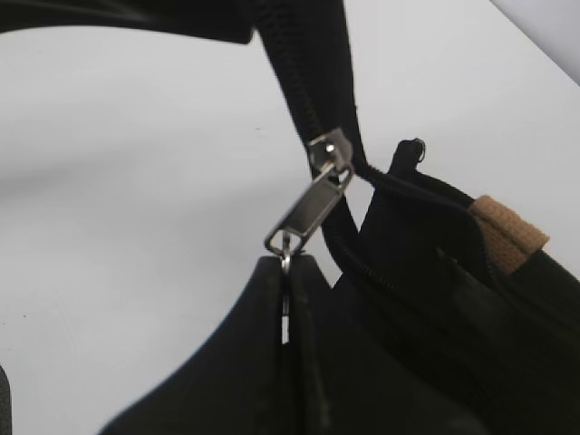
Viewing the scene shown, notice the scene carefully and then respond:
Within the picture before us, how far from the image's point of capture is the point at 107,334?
315 millimetres

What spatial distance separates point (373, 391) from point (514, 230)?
4.37 inches

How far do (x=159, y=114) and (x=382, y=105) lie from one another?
0.212 m

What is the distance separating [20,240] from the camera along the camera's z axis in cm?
35.7

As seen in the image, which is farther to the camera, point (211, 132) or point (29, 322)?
point (211, 132)

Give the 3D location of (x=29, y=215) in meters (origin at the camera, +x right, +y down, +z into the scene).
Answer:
(-0.216, 0.012, 0.369)

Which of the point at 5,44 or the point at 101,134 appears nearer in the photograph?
the point at 101,134

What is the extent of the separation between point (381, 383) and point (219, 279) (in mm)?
278

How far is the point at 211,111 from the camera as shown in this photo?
16.67 inches

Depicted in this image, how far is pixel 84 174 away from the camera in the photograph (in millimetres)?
389

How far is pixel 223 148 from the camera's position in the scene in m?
0.400

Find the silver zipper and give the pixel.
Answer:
(311,207)

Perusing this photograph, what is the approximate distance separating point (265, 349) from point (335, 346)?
0.040 feet

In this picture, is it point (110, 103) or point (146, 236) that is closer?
point (146, 236)

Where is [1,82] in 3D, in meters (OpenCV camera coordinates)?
(-0.293, -0.120, 0.452)

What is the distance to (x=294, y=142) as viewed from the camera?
1.315 ft

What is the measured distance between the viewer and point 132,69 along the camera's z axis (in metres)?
0.456

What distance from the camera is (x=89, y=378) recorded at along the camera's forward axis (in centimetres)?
29.9
